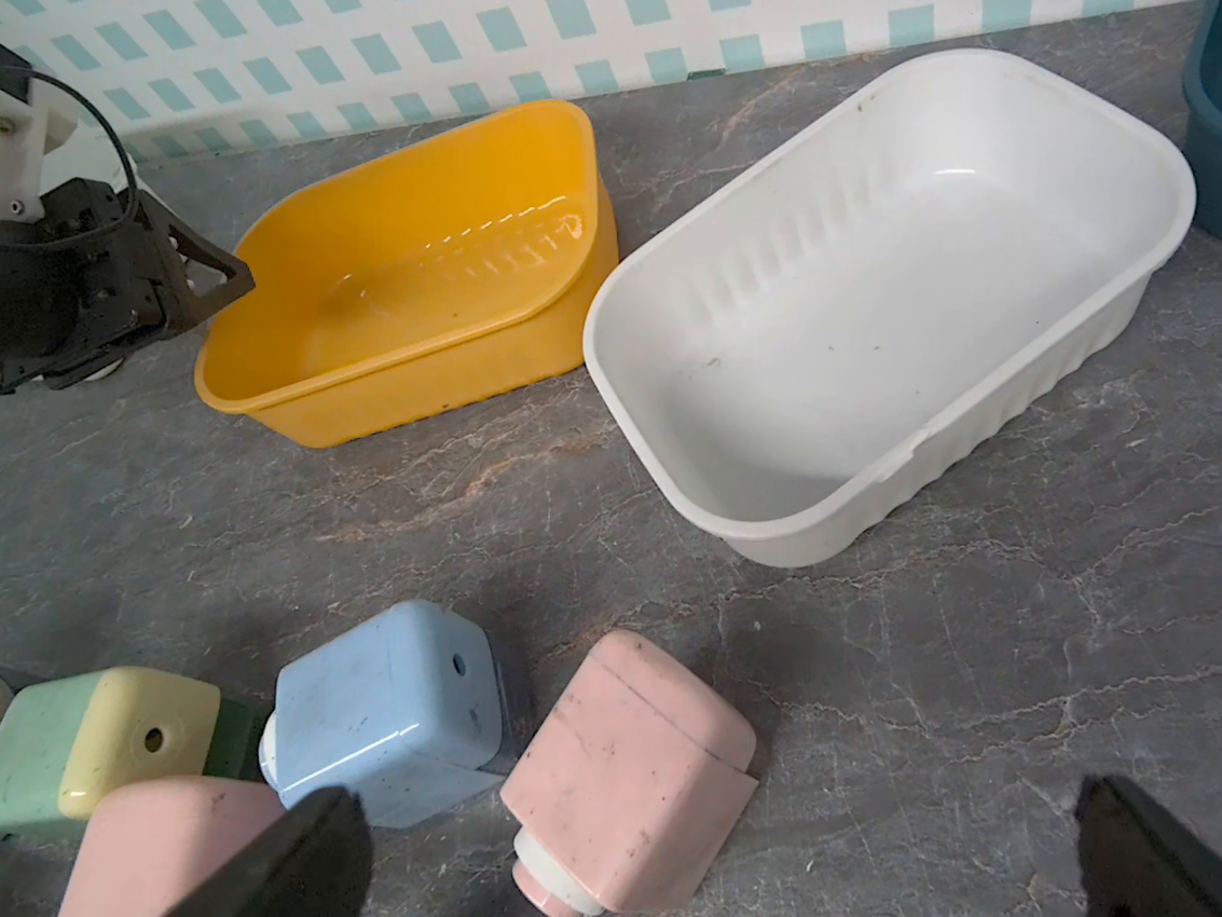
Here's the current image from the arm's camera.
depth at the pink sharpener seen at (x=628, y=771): 22cm
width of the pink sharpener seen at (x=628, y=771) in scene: 8cm
